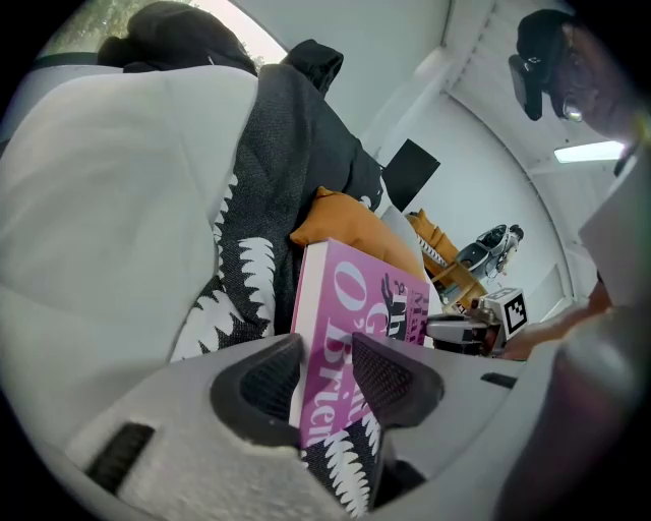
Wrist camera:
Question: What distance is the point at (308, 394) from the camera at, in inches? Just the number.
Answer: 3.2

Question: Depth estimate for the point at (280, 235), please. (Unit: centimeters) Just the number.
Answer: 21.6

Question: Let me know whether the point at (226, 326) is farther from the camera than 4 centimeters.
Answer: yes

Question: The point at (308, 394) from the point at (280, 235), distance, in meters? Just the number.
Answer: 0.190

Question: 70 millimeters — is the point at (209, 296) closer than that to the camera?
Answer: no

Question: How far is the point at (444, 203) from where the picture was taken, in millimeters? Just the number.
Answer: 2245

